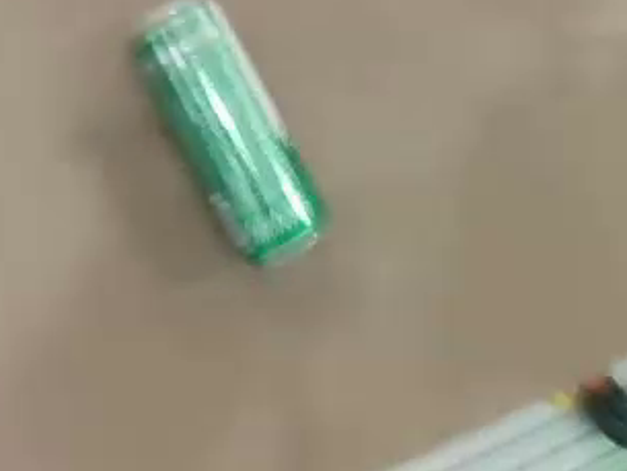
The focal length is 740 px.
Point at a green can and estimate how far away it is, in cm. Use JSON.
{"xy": [227, 128], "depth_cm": 35.9}
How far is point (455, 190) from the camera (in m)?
0.47
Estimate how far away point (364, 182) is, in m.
0.45
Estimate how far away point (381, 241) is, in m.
0.46
